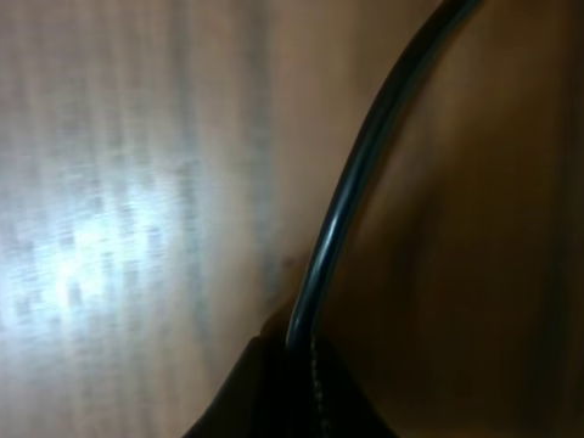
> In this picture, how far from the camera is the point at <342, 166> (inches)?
Approx. 3.6 inches
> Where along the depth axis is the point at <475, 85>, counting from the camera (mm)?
Approx. 86 millimetres
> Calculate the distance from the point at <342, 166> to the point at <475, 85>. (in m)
Approx. 0.034 metres
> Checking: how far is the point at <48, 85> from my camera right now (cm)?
Approx. 8.6 centimetres
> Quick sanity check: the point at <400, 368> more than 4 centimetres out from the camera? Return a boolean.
True
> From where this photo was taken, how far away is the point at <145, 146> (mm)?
Approx. 89 millimetres
